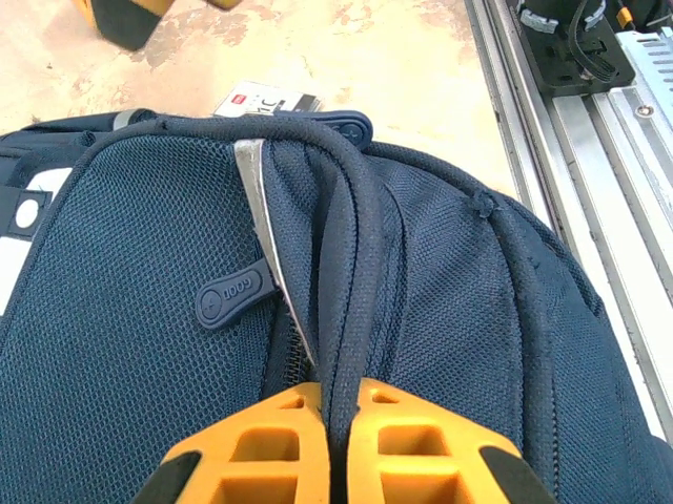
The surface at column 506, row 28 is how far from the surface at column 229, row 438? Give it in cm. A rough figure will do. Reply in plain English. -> Looks like 43 cm.
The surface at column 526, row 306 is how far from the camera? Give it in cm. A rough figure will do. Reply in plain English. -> Close to 10 cm.
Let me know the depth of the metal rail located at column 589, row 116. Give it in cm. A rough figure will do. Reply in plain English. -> Around 32 cm.
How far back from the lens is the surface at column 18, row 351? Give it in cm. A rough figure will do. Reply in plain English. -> Maybe 14 cm.
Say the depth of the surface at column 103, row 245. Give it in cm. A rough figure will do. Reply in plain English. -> 14 cm or so.
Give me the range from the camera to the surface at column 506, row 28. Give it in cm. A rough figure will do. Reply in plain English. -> Maybe 38 cm.
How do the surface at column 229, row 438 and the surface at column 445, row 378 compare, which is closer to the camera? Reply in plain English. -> I'd say the surface at column 229, row 438.
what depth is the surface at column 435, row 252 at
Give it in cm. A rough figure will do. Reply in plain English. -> Somewhere near 11 cm.
